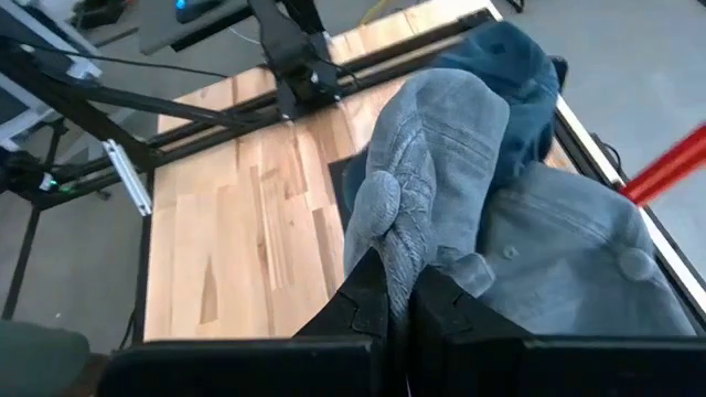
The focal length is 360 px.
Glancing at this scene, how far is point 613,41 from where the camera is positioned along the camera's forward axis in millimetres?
1554

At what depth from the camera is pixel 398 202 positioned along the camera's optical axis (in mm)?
95

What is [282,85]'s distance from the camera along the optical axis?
0.73 meters

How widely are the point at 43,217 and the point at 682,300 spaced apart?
9.055ft

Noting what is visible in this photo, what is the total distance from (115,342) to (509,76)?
6.216 ft

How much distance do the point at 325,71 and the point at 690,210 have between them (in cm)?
127.0

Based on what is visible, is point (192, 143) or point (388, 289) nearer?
point (388, 289)

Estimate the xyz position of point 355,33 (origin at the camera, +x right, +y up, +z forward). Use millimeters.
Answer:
(-9, 360, 781)

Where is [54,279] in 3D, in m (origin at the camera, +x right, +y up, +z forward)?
(-1.568, -0.418, 1.818)

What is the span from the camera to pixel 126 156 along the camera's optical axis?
690 mm

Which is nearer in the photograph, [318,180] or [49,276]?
[318,180]

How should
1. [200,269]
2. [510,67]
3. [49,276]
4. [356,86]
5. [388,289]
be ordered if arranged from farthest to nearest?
[49,276] > [356,86] > [200,269] > [510,67] > [388,289]

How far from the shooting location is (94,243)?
1.86 meters

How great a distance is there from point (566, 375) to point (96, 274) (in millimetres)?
2209

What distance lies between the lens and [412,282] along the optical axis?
0.263ft

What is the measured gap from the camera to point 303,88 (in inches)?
26.48

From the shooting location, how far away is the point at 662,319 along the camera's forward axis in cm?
18.6
